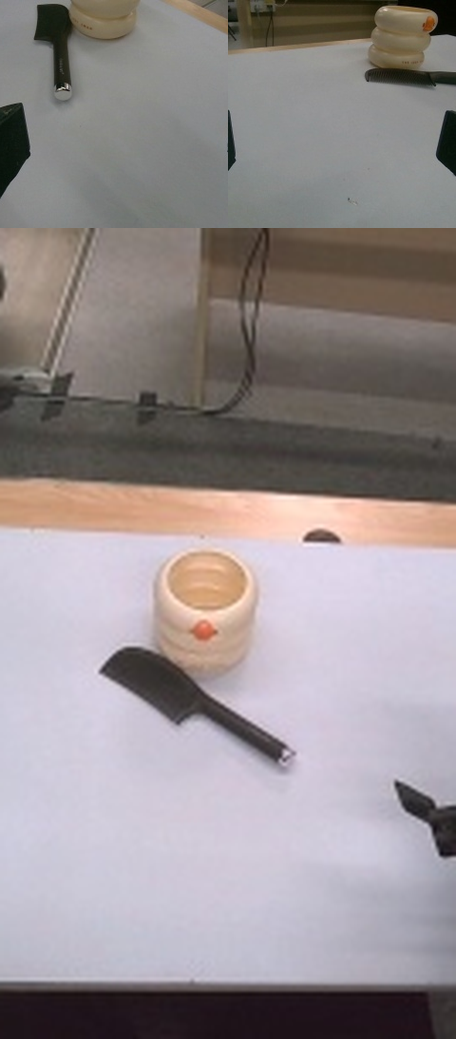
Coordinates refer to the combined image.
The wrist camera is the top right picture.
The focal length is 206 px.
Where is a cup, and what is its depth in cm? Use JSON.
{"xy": [401, 39], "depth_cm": 33.8}
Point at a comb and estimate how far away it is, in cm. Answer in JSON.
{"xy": [417, 77], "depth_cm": 33.6}
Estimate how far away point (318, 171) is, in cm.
17.5
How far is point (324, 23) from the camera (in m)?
1.661
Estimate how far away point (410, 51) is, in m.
0.349
